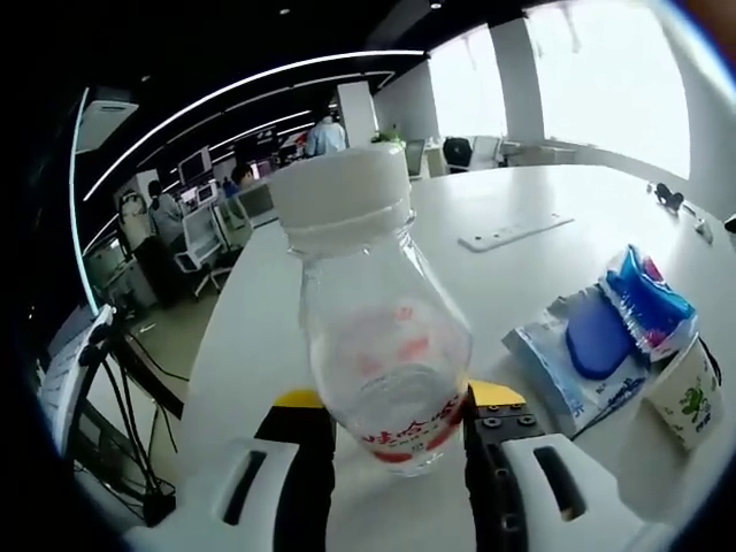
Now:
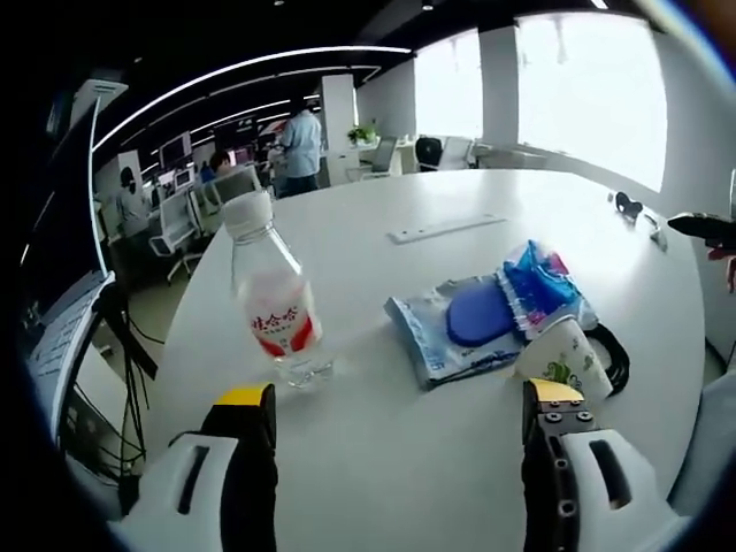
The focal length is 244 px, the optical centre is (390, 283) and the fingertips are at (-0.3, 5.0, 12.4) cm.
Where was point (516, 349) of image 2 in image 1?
[640, 374]
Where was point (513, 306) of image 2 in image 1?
[629, 324]
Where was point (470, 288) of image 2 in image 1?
[581, 305]
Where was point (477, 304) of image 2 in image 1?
[595, 325]
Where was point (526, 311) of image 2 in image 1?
[643, 329]
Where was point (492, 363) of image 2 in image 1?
[624, 396]
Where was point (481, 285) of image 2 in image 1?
[589, 301]
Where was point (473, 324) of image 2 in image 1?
[598, 352]
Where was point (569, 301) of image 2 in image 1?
[687, 316]
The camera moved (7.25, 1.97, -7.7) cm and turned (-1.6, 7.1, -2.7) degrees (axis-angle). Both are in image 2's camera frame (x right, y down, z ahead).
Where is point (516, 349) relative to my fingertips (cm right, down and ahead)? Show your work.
Match in image 1: (640, 374)
Lens distortion: too large to triangulate
Estimated depth ≈ 22.4 cm
Right of the camera ≈ 13.2 cm
Down from the camera ≈ 6.9 cm
Offset = (right, down, depth) - fingertips = (13.2, 6.9, 22.4) - (-0.3, 5.0, 12.4) = (13.5, 1.9, 10.0) cm
If I closed now, would that point be between the fingertips? no
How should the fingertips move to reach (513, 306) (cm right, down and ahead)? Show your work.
Match in image 1: (629, 324)
Lens distortion: too large to triangulate
Estimated depth ≈ 25.8 cm
Right of the camera ≈ 14.3 cm
Down from the camera ≈ 2.7 cm
Offset = (right, down, depth) - fingertips = (14.3, 2.7, 25.8) - (-0.3, 5.0, 12.4) = (14.6, -2.3, 13.4) cm
If I closed now, would that point be between the fingertips? no
